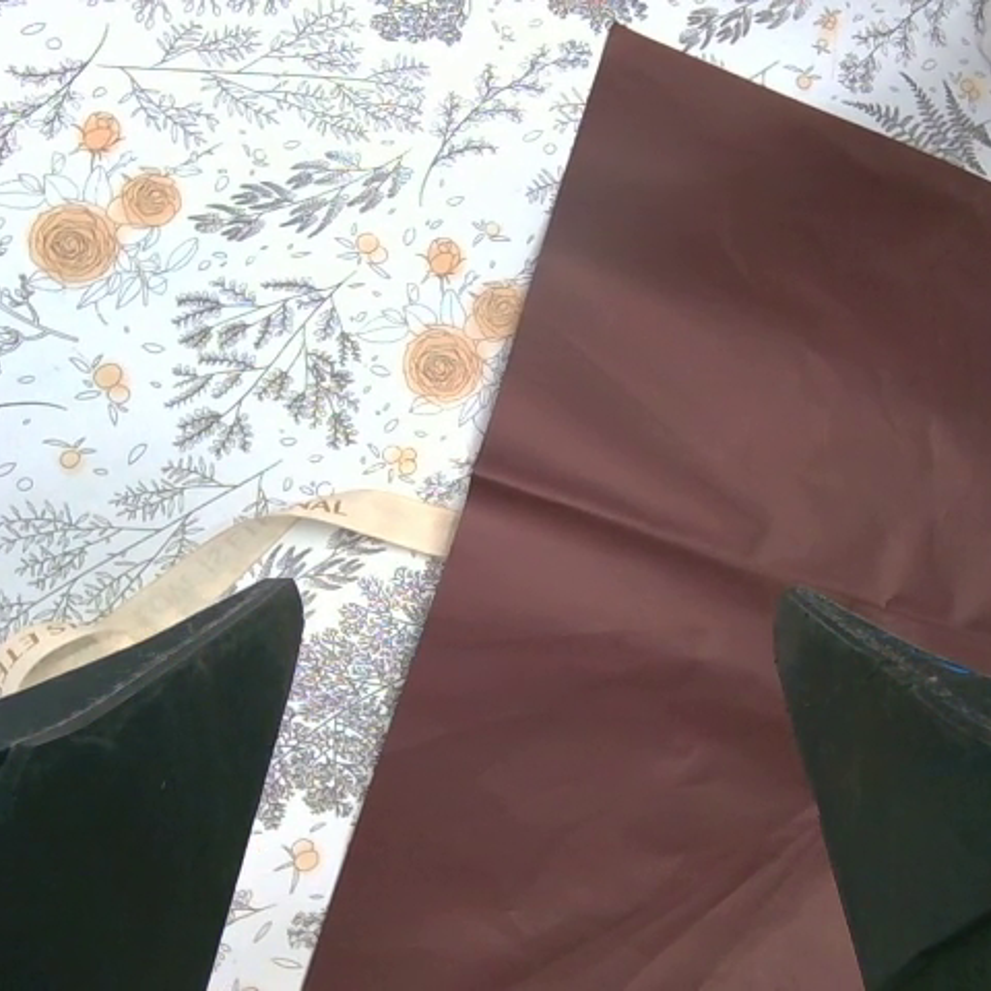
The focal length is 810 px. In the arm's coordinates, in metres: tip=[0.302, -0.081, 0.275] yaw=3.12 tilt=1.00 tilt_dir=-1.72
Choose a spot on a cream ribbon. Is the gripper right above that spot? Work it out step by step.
Cream ribbon: pixel (36, 655)
Spot straight below the gripper: (438, 595)
Offset right in the image ≈ -0.169 m
Offset up in the image ≈ -0.027 m
Image right, in the arm's axes = (cos(yaw), sin(yaw)) = (cos(3.12), sin(3.12)) = (-1.000, 0.022)
Image up, in the arm's axes = (-sin(yaw), cos(yaw)) = (-0.022, -1.000)
Move = offset right × image right + offset up × image up = -0.169 × (-1.000, 0.022) + (-0.027) × (-0.022, -1.000) = (0.170, 0.023) m
New position = tip + move = (0.302, -0.081) + (0.170, 0.023) = (0.472, -0.058) m
Distance to move = √(0.170² + 0.023²) = 0.172 m
Lined up (within 0.02 m)? 0.172 ≥ 0.02, so no
